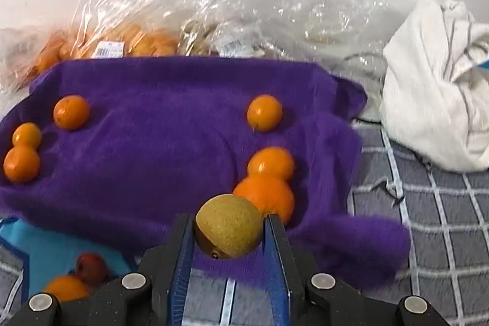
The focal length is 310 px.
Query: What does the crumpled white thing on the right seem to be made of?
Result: Fabric
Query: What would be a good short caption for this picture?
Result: Gripper holding a brownish-green fruit
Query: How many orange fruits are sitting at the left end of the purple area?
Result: There are three orange fruits at the left end.
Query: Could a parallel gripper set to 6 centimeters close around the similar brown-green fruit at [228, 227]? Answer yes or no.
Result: yes
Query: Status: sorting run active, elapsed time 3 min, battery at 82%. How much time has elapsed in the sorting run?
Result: 3 min
